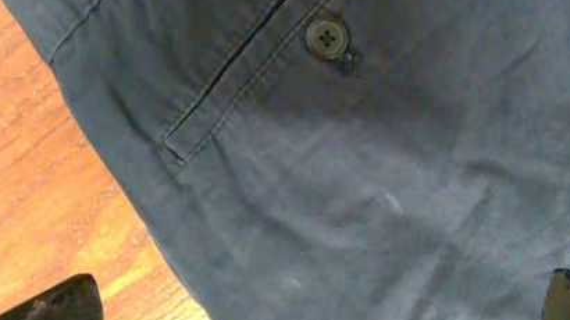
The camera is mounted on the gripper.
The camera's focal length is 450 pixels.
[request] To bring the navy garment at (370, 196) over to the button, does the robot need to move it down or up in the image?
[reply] up
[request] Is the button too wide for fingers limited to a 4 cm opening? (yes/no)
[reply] no
